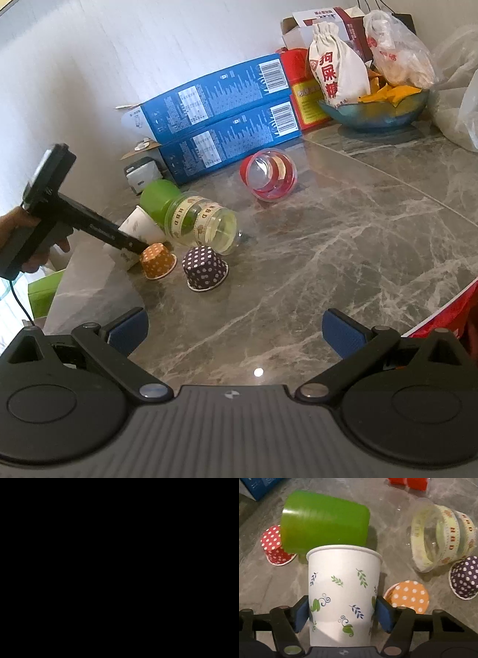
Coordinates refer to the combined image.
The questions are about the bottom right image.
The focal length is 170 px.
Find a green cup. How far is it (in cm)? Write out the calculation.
Location: (324, 524)
Edges: (280, 521), (367, 538)
Span in pixels = √((367 - 280)² + (538 - 521)²) = 89 px
True span ≈ 8.5 cm
Depth = focal length · true span / span in pixels = 170 · 8.5 / 89 = 16.2 cm
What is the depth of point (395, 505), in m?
0.228
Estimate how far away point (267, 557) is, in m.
0.217
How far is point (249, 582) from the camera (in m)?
0.206
